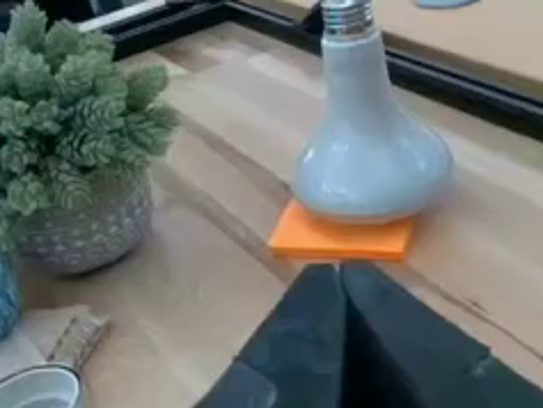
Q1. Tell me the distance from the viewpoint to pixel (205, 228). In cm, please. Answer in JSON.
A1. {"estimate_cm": 46}

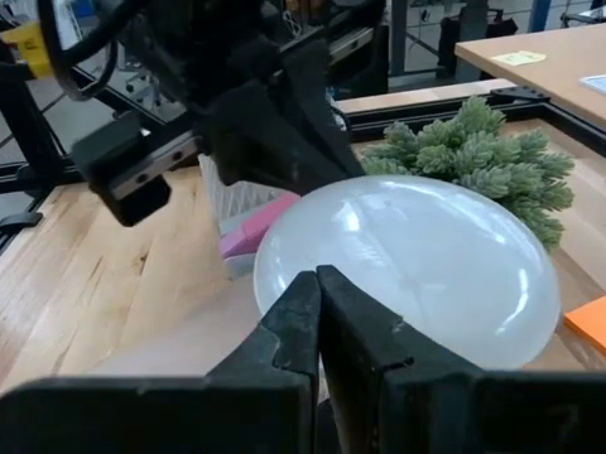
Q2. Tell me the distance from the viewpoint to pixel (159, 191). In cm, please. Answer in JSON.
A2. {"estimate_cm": 21}

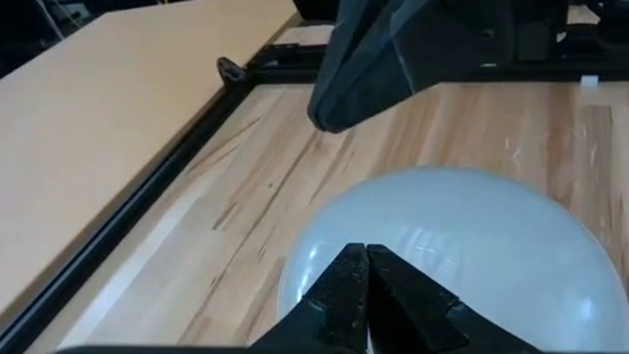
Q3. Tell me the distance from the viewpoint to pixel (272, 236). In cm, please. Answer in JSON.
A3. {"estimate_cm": 39}

